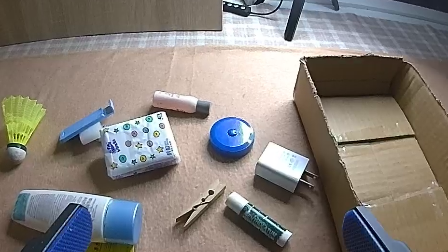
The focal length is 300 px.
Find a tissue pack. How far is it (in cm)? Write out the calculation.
Location: (139, 147)
Edges: (104, 156), (174, 136)
Size in pixels = √((174 - 104)² + (156 - 136)²) = 73 px
Actual size ≈ 7.6 cm
Depth = focal length × actual size / size in pixels = 300 × 7.6 / 73 = 31.2 cm
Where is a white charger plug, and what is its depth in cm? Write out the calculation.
Location: (282, 165)
Edges: (279, 186), (296, 153)
Size in pixels = √((296 - 279)² + (186 - 153)²) = 37 px
Actual size ≈ 3.8 cm
Depth = focal length × actual size / size in pixels = 300 × 3.8 / 37 = 30.8 cm
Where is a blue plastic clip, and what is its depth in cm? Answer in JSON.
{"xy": [83, 120], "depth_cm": 33.4}
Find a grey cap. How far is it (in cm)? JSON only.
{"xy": [203, 108], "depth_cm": 35.5}
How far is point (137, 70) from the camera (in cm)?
42.0
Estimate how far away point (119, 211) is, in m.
0.245
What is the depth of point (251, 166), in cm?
31.4
